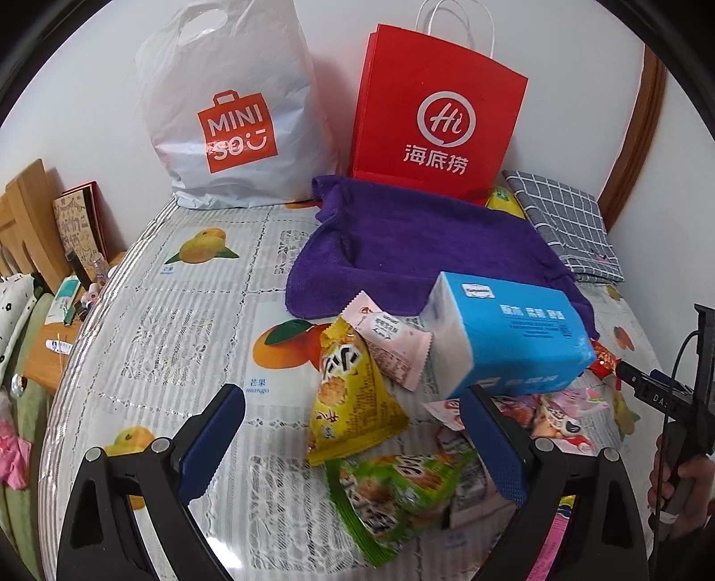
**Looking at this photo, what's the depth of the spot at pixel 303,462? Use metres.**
It's about 0.153 metres away.

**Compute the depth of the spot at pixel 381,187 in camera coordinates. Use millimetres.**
Approximately 362 millimetres.

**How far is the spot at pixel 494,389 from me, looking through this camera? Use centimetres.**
18.0 centimetres.

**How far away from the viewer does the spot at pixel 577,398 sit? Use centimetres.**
Depth: 16.4 centimetres.

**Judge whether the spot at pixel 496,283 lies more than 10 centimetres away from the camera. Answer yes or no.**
yes

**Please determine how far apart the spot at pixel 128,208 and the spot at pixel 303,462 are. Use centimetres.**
Looks like 62.8 centimetres.

